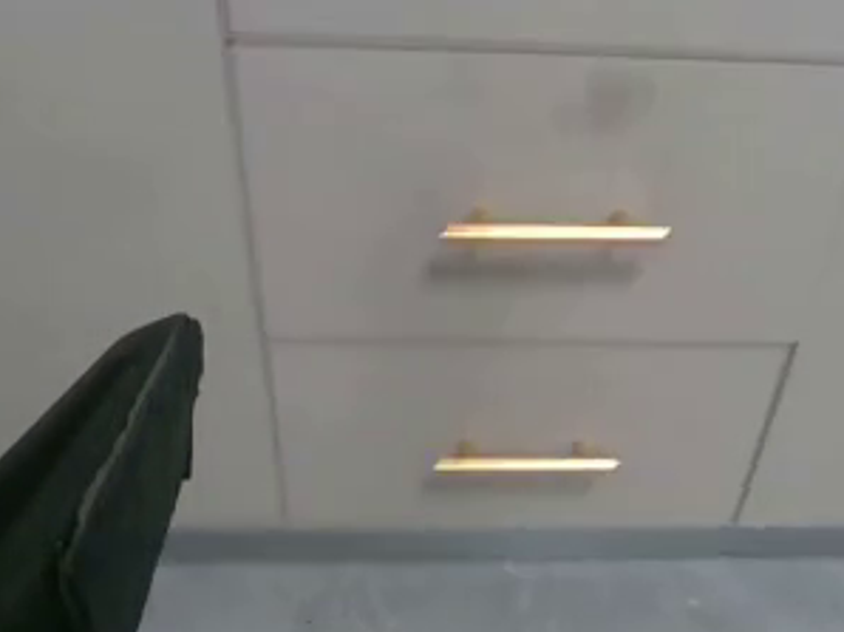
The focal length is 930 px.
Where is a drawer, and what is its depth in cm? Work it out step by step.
Position in the image: (666, 406)
Edge pixels: (281, 436), (757, 436)
Apparent size = 757 − 281 = 476 px
True size ≈ 41.1 cm
Depth = focal length × true size ÷ apparent size = 930 × 41.1 ÷ 476 = 80.3 cm
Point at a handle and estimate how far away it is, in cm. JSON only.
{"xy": [584, 460], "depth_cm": 81.0}
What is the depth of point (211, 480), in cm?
80.2
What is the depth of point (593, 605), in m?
0.859
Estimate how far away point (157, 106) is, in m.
0.572
